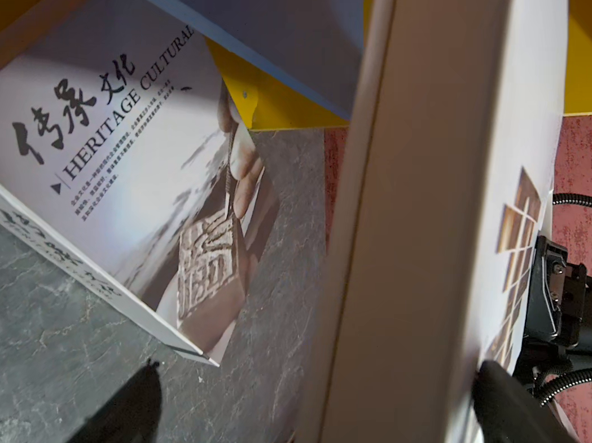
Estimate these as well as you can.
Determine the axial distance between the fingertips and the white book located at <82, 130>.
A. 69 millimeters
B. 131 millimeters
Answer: B
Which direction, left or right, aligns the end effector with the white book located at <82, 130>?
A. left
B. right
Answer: A
